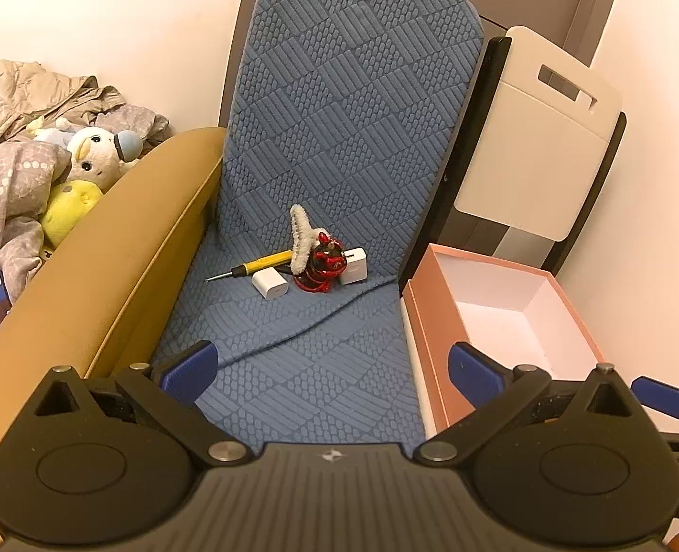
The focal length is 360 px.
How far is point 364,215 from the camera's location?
63.3 cm

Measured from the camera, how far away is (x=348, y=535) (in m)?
0.043

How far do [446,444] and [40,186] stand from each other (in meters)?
0.616

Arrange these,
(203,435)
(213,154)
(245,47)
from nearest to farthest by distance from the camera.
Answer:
(203,435), (245,47), (213,154)

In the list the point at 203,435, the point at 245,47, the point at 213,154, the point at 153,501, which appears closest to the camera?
the point at 153,501

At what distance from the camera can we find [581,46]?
65.7 centimetres

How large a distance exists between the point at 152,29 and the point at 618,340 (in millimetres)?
1357

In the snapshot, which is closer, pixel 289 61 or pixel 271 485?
pixel 271 485

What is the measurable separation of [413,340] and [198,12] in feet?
3.081

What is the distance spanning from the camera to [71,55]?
70.8 cm

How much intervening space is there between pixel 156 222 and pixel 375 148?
36.5cm

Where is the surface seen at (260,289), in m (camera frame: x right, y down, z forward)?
(-0.129, 0.022, 0.581)

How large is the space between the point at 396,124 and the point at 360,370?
39.1 centimetres

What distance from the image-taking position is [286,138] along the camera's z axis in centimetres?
57.4

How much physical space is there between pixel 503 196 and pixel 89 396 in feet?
2.105

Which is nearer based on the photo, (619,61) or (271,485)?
(271,485)

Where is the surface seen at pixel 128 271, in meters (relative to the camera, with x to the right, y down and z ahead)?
(-0.230, -0.003, 0.347)

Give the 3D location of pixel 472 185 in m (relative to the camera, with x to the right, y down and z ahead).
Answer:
(0.227, -0.152, 0.574)

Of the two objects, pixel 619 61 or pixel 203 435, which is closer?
pixel 203 435

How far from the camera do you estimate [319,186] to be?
61.4cm

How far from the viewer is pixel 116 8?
654 millimetres

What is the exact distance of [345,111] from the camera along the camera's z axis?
1.801 feet

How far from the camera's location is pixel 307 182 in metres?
0.611
